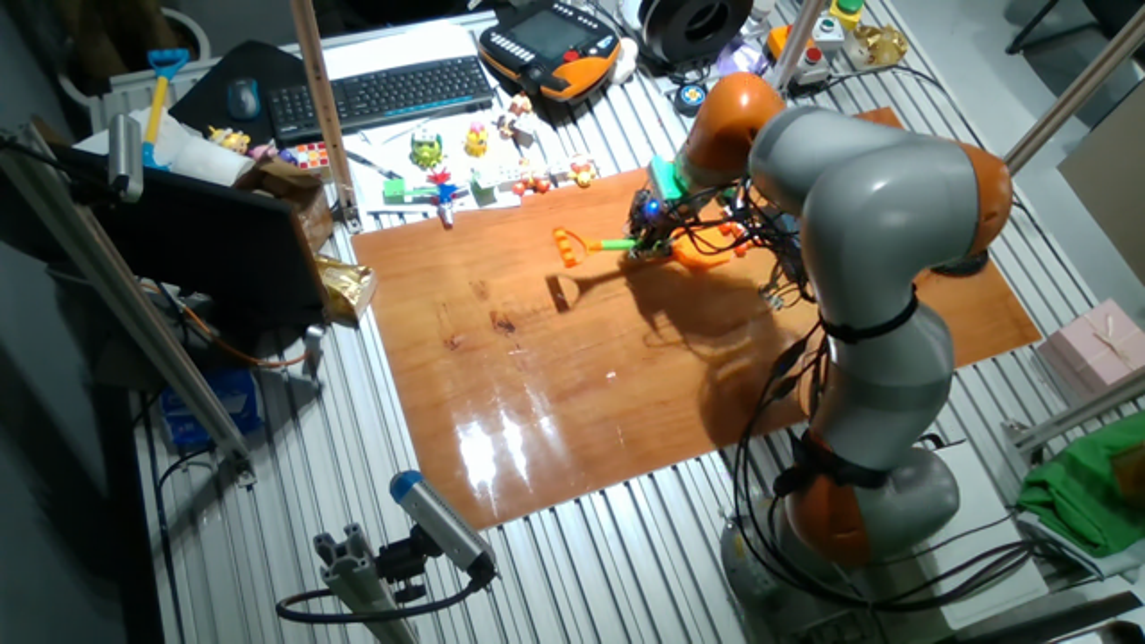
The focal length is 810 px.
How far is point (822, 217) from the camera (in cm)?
81.9
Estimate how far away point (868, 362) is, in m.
0.883
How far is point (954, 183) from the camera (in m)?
0.794
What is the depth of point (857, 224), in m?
0.796
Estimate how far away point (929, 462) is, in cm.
101.0
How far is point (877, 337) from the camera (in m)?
0.858
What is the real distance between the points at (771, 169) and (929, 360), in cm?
29.3
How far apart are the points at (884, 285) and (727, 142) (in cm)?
40.4
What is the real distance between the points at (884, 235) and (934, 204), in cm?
5.5
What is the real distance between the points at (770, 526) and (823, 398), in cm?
29.7
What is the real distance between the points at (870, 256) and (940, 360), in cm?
16.3
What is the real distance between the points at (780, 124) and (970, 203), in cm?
27.6
